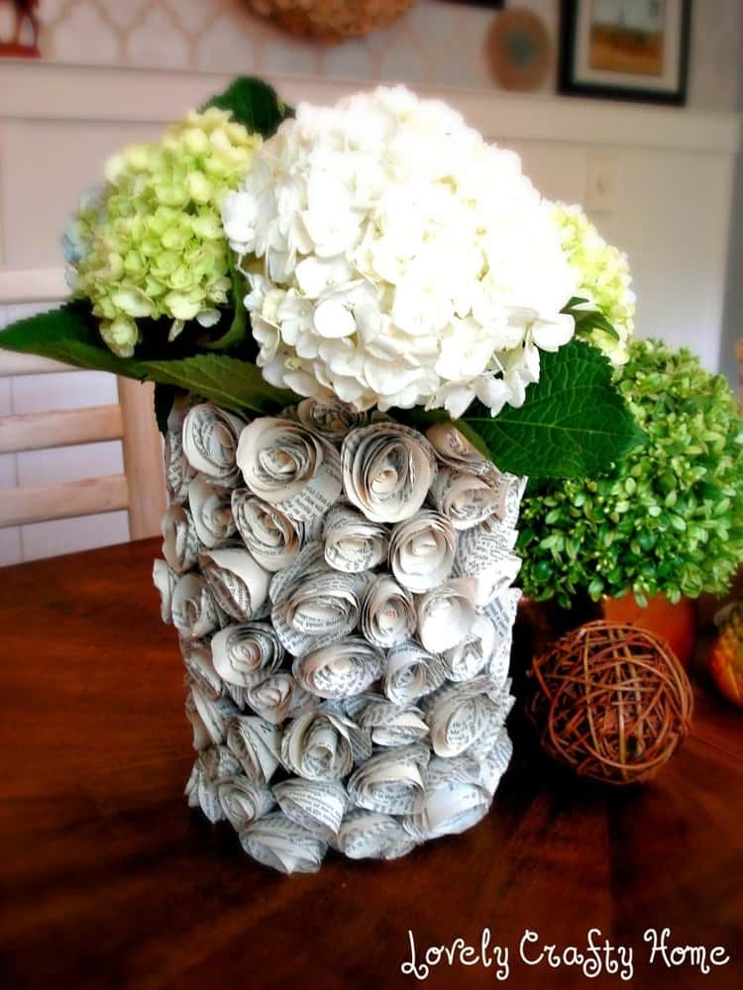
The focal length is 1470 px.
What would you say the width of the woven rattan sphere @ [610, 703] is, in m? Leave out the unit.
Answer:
0.092
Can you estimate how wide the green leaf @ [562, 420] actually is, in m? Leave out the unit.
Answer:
0.069
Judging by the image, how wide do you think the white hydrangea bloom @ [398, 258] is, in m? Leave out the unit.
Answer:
0.161
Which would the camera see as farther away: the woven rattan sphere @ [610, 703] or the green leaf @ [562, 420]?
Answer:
woven rattan sphere
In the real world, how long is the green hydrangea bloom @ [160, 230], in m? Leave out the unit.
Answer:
0.123
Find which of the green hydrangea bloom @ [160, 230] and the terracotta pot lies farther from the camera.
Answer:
terracotta pot
